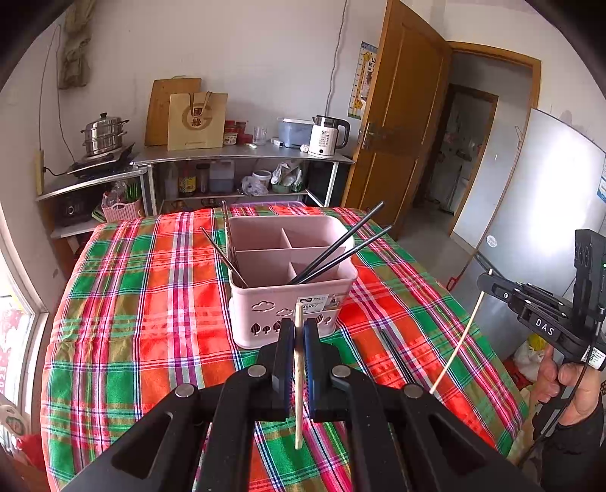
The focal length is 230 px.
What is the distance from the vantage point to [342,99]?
4.542 feet

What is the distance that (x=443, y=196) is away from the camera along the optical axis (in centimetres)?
324.0

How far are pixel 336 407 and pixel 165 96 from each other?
157.3 cm

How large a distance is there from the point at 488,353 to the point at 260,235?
0.47m

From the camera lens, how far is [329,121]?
106.4 centimetres

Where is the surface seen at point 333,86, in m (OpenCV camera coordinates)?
(0.241, -1.275, 1.291)

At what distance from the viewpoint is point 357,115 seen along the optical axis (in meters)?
1.50

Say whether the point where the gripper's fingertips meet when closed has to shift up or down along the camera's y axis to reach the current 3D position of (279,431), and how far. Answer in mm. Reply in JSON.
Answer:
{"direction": "down", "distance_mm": 148}

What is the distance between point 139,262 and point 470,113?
150.35 inches

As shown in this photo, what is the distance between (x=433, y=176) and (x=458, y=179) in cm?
70.8

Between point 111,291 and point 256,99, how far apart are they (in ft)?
4.69

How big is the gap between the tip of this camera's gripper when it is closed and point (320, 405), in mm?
65

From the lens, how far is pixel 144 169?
826 millimetres

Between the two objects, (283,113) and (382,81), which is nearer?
(382,81)

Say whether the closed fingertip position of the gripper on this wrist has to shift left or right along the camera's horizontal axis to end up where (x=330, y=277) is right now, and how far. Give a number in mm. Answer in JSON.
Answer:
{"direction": "right", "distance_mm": 41}

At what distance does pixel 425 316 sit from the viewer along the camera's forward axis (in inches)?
14.95

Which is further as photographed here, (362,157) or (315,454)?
(362,157)

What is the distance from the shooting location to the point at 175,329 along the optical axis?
11.01 inches

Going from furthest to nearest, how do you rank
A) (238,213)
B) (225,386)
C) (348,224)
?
(348,224) → (238,213) → (225,386)

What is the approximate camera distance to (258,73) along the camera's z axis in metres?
1.09

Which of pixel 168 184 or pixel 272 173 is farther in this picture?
pixel 272 173

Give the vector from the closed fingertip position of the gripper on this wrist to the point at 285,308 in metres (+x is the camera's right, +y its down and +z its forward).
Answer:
(-0.016, 0.015, 0.132)

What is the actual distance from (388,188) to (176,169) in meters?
1.44

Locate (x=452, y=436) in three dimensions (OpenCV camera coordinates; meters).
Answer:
(0.046, 0.052, 0.044)

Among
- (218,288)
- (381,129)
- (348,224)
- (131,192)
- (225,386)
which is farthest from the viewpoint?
(381,129)

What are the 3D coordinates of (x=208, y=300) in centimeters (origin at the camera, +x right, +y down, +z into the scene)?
(-13.9, 5.4, 33.3)

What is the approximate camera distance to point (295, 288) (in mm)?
242
